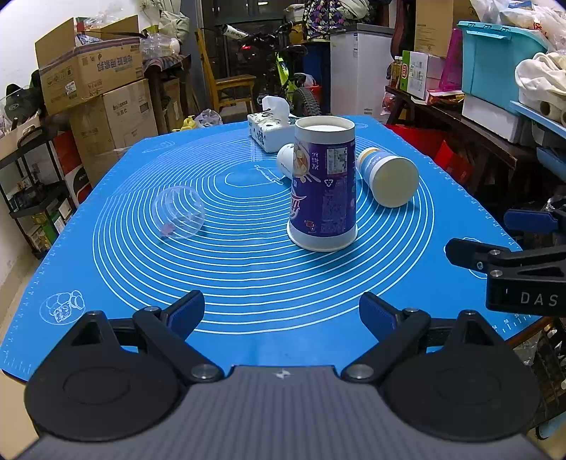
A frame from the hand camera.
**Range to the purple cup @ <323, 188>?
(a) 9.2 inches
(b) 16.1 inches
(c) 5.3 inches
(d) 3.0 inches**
a

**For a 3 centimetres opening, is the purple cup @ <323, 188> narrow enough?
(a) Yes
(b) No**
b

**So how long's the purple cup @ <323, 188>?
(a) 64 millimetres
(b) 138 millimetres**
b

